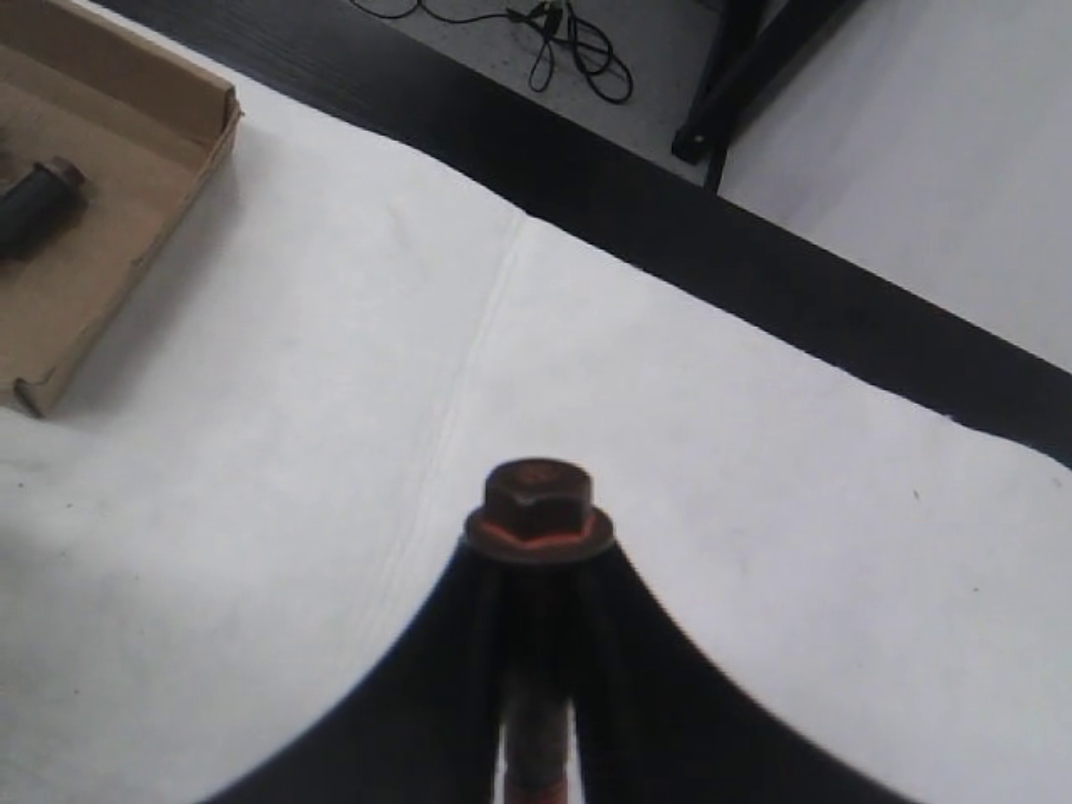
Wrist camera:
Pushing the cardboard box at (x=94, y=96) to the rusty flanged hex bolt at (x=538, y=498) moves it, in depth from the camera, closer
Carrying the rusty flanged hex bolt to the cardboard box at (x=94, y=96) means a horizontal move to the left in the frame.
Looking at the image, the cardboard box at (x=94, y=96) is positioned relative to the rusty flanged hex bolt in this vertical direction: up.
